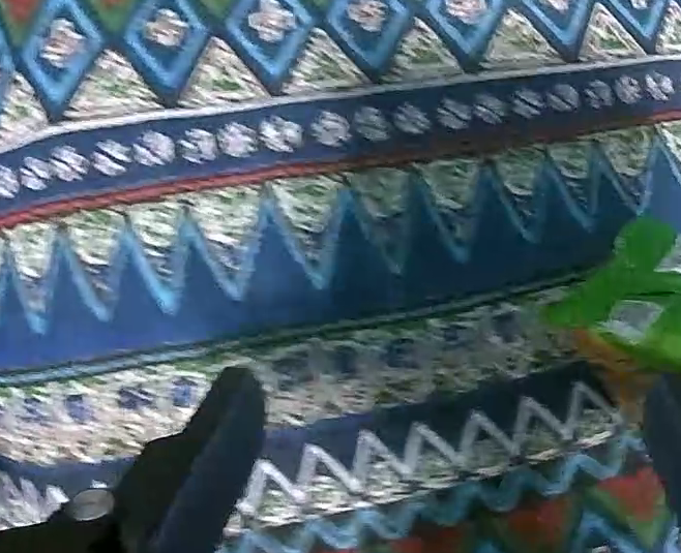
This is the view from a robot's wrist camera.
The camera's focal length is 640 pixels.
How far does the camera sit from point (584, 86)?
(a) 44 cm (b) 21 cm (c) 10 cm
b

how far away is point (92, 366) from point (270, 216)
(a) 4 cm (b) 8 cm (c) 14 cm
b

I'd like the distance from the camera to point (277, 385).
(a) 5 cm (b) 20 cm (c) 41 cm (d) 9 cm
b

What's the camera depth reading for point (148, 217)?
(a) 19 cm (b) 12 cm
a

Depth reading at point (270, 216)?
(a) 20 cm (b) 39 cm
a

